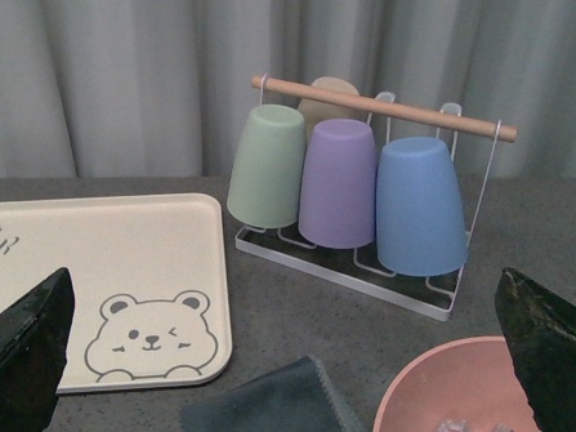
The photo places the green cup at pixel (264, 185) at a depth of 48.5 cm.
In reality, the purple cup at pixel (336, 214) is 6.4 cm wide.
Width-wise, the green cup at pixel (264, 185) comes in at 6.6 cm.
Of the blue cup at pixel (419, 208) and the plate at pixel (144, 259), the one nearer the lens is the blue cup.
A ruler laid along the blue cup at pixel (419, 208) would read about 11.7 cm.
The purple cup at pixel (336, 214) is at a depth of 45.8 cm.
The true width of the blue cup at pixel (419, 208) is 6.8 cm.
